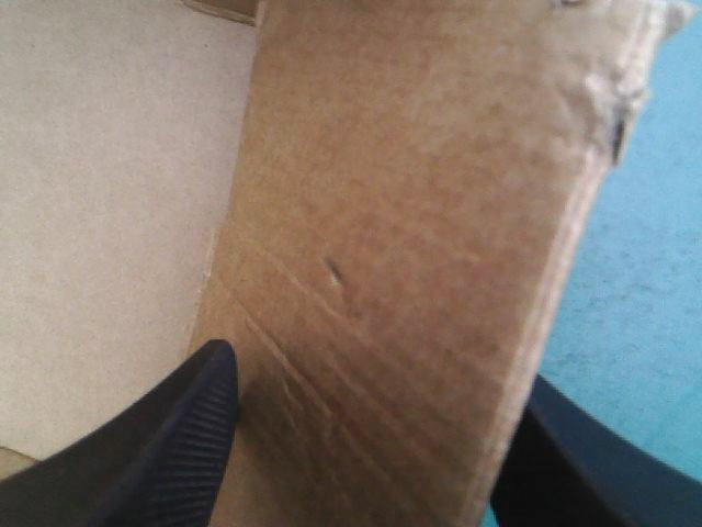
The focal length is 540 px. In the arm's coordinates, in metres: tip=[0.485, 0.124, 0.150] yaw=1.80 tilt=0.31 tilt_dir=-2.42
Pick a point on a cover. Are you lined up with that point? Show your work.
Cover: at (400, 209)
Spot straight below the gripper: (355, 380)
Error right in the picture ≈ 0.010 m
Error up in the picture ≈ 0.040 m
Picture right, in the arm's axes = (cos(yaw), sin(yaw)) = (cos(1.80), sin(1.80)) = (-0.227, 0.974)
Picture up, in the arm's axes = (-sin(yaw), cos(yaw)) = (-0.974, -0.227)
Move = error right × picture right + error up × picture up = 0.010 × (-0.227, 0.974) + 0.040 × (-0.974, -0.227) = (-0.041, 0.001) m
Goal = tip + move = (0.485, 0.124) + (-0.041, 0.001) = (0.444, 0.125) m
Distance to move = √((-0.041)² + 0.001²) = 0.041 m
Lined up (within 0.02 m)? 0.041 ≥ 0.02, so no
